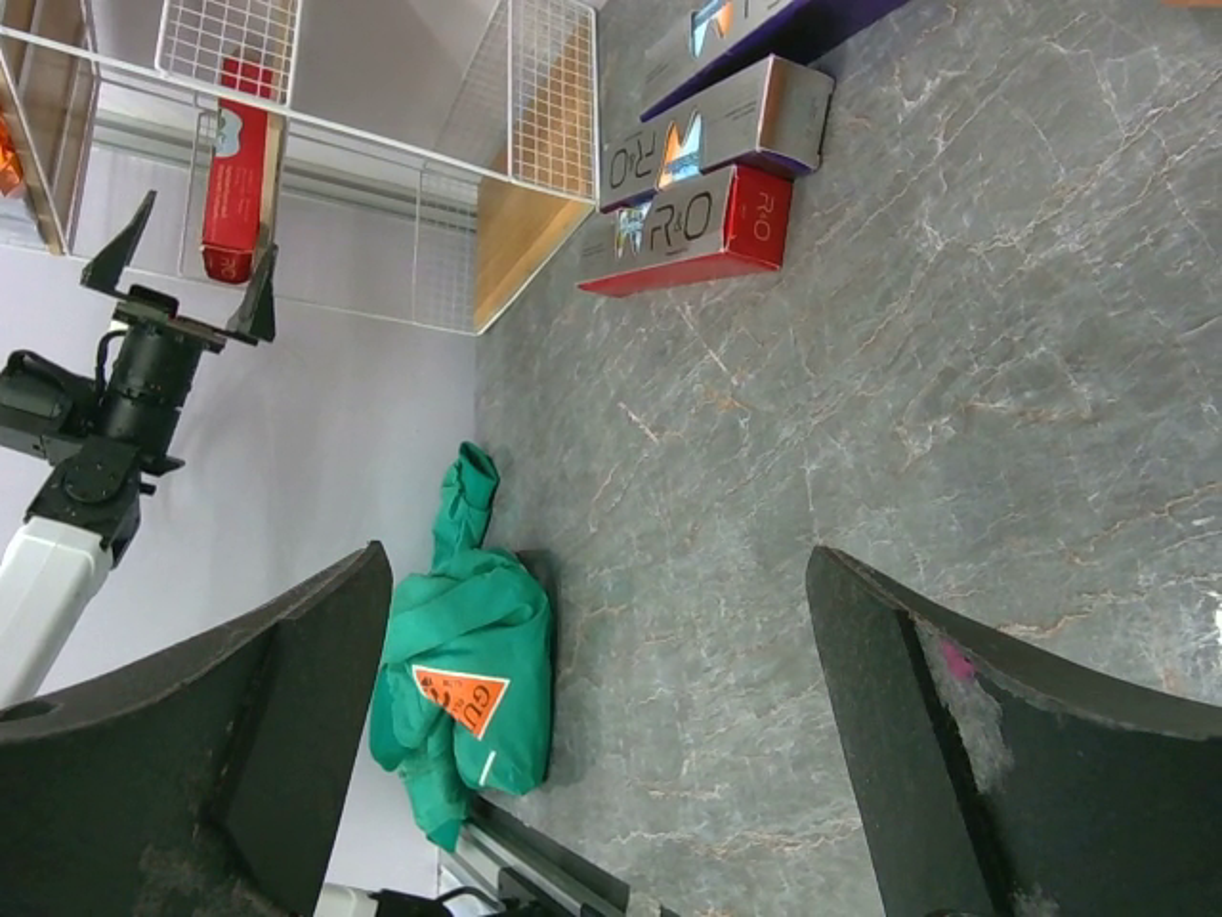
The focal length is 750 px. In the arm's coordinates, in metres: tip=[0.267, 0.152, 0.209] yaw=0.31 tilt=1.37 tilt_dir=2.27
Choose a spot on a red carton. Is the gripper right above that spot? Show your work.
Red carton: at (715, 228)
Where the gripper would land: (1140, 596)
Error right in the picture ≈ -0.148 m
Error up in the picture ≈ 0.205 m
Picture right, in the arm's axes = (cos(yaw), sin(yaw)) = (cos(0.31), sin(0.31)) = (0.952, 0.305)
Picture up, in the arm's axes = (-sin(yaw), cos(yaw)) = (-0.305, 0.952)
Move = error right · picture right + error up · picture up = -0.148 · (0.952, 0.305) + 0.205 · (-0.305, 0.952) = (-0.203, 0.150) m
Target = tip + move = (0.267, 0.152) + (-0.203, 0.150) = (0.064, 0.302) m
Length of the move = √((-0.203)² + 0.150²) = 0.252 m
Lined up (within 0.02 m)? 0.252 ≥ 0.02, so no
